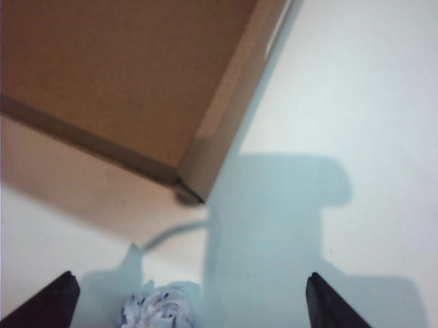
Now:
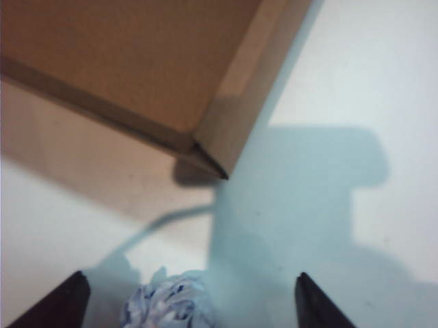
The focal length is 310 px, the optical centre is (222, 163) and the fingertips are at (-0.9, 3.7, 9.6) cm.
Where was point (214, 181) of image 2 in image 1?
[195, 204]
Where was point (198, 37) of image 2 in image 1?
[180, 85]
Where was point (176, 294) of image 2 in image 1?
[163, 299]
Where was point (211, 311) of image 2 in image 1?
[191, 312]
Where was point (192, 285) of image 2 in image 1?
[175, 292]
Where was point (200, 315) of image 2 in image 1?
[182, 315]
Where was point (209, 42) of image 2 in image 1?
[189, 89]
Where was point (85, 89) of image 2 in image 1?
[85, 128]
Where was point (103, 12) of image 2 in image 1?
[100, 63]
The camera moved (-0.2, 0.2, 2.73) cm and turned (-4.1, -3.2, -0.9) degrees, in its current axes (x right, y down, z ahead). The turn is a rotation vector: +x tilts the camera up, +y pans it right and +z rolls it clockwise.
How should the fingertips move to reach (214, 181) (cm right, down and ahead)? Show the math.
Match in image 1: (195, 204)
Lens distortion: small
Corrected for the turn = (195, 204) rotated by (4.1, 3.2, 0.9) degrees = (212, 181)
Parallax in x = 212 - 214 = -2 px, too small to triangulate
Depth ~ 12.7 cm
Right of the camera = (x - centre x) * depth / focal length = (214 - 222) * 12.7 / 310 = -0.3 cm
Down from the camera = (y - centre y) * depth / focal length = (181 - 163) * 12.7 / 310 = 0.7 cm
Offset = (right, down, depth) - fingertips = (-0.3, 0.7, 12.7) - (-0.9, 3.7, 9.6) = (0.6, -3.0, 3.1) cm
Between the fingers? no
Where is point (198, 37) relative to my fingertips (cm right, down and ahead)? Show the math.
Match in image 1: (180, 85)
Lens distortion: small
Corrected for the turn = (180, 85) rotated by (4.1, 3.2, 0.9) degrees = (198, 61)
Parallax in y = 61 - 37 = 24 px
Pixels from centre = 61 - 163 = -102 px
Depth = (focal length * move down - pixels from centre * move ahead) / parallax = (310 * 0.2 - (-102) * 2.73) / 24 = (62 - (-278.46)) / 24 = 340.46 / 24 = 14.2 cm
Right of the camera = (x - centre x) * depth / focal length = (198 - 222) * 14.2 / 310 = -1.1 cm
Down from the camera = (y - centre y) * depth / focal length = (37 - 163) * 14.2 / 310 = -5.8 cm
Offset = (right, down, depth) - fingertips = (-1.1, -5.8, 14.2) - (-0.9, 3.7, 9.6) = (-0.2, -9.5, 4.6) cm
Between the fingers? no
